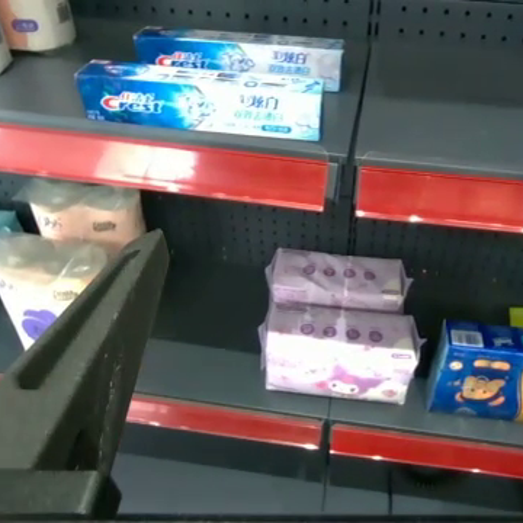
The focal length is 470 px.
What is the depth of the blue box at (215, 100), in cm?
38.0
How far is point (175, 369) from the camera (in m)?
0.686
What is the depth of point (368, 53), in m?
0.556
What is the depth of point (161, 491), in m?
0.952
